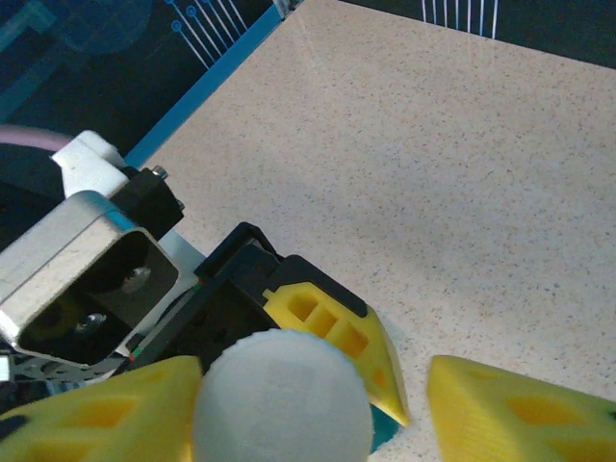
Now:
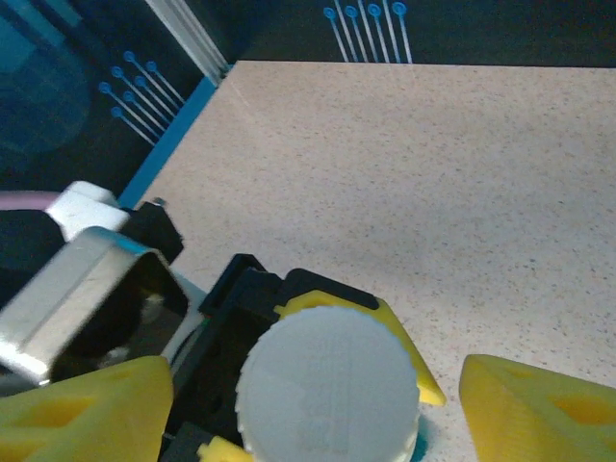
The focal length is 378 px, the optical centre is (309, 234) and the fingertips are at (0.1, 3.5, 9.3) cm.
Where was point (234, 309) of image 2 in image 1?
[226, 282]
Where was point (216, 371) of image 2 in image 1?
[199, 335]
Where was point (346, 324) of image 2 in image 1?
[310, 359]
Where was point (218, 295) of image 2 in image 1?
[213, 263]
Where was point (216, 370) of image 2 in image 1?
[199, 334]
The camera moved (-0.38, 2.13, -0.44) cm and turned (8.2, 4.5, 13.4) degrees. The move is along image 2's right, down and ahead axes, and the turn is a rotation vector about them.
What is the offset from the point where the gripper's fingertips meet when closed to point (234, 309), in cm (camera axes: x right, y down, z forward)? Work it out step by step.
Same point in image 1: (226, 282)
Lens distortion: small
Without the rotation = (226, 282) rotated by (-8.2, -4.5, -13.4) degrees = (212, 362)
Shift in y = 362 - 309 = 53 px
Pixels from centre = 362 - 234 = 128 px
Depth = (focal length × move down - pixels from centre × move ahead) / shift = (378 × 2.13 - 128 × (-0.44)) / 53 = (805.14 - (-56.32)) / 53 = 861.46 / 53 = 16.3 cm
Right of the camera = (x - centre x) × depth / focal length = (234 - 309) × 16.3 / 378 = -3.2 cm
Down from the camera = (y - centre y) × depth / focal length = (309 - 234) × 16.3 / 378 = 3.2 cm
From the fingertips = (right, down, depth) - fingertips = (-3.2, 3.2, 16.3) - (0.1, 3.5, 9.3) = (-3.3, -0.3, 7.0) cm
Between the fingers? no
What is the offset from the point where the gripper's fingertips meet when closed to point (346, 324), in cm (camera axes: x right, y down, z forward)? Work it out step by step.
Same point in image 1: (310, 359)
Lens distortion: small
Without the rotation = (310, 359) rotated by (-8.2, -4.5, -13.4) degrees = (317, 422)
Shift in y = 422 - 324 = 98 px
Pixels from centre = 422 - 234 = 188 px
Depth = (focal length × move down - pixels from centre × move ahead) / shift = (378 × 2.13 - 188 × (-0.44)) / 98 = (805.14 - (-82.72)) / 98 = 887.86 / 98 = 9.1 cm
Right of the camera = (x - centre x) × depth / focal length = (346 - 309) × 9.1 / 378 = 0.9 cm
Down from the camera = (y - centre y) × depth / focal length = (324 - 234) × 9.1 / 378 = 2.2 cm
From the fingertips = (right, down, depth) - fingertips = (0.9, 2.2, 9.1) - (0.1, 3.5, 9.3) = (0.8, -1.3, -0.2) cm
Between the fingers? maybe
